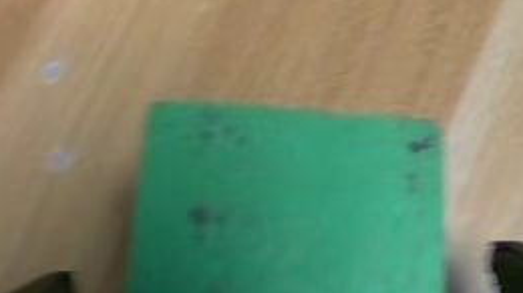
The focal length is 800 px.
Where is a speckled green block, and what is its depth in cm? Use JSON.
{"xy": [288, 277], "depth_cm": 10.2}
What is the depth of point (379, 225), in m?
0.103
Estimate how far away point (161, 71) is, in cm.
15.4
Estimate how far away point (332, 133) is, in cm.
10.7
